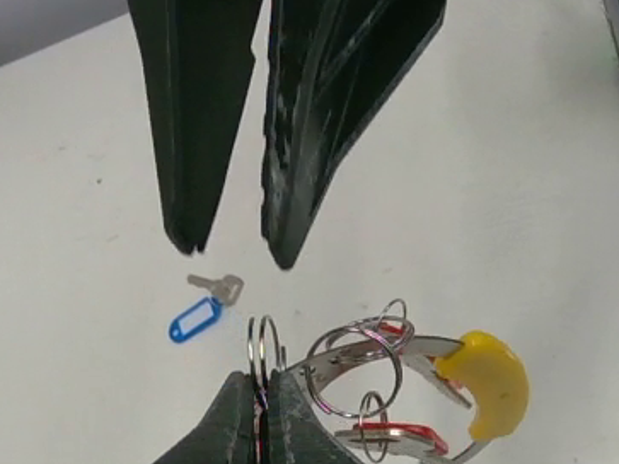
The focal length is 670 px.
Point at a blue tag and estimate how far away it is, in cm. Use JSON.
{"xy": [203, 314], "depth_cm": 51.1}
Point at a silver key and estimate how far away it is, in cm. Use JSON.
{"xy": [225, 289], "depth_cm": 51.3}
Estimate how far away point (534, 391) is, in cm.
38.5
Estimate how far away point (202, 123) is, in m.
0.15
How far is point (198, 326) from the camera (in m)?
0.51
